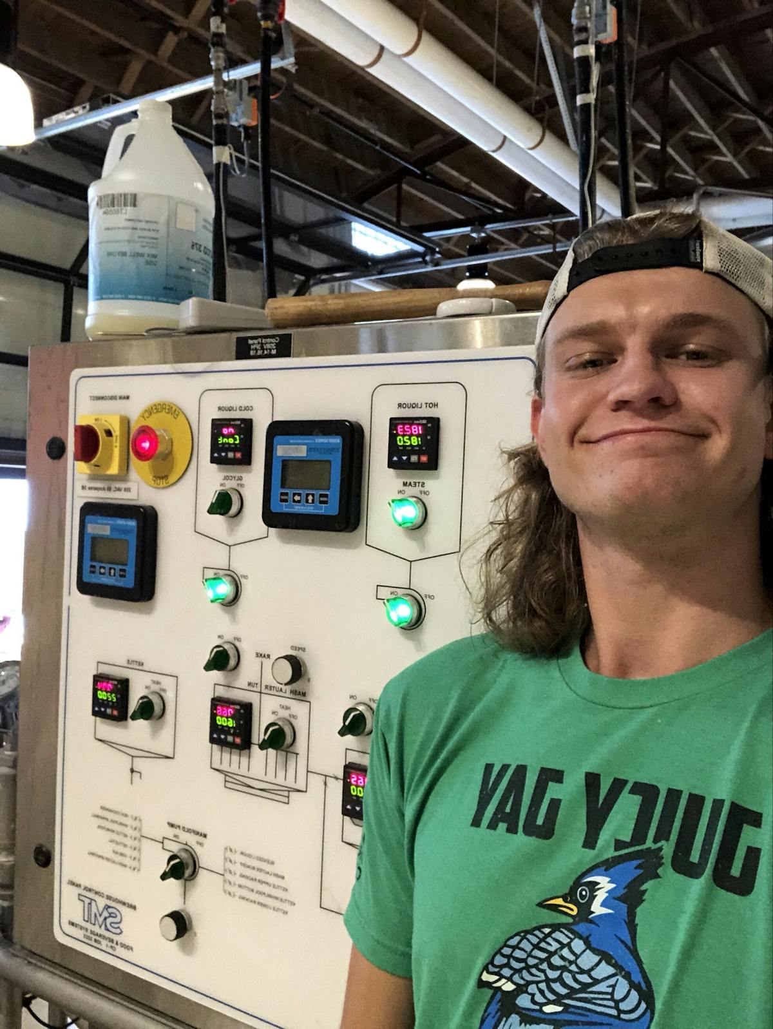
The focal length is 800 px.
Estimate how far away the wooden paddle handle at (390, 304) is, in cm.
110.2
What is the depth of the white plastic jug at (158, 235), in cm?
130.7
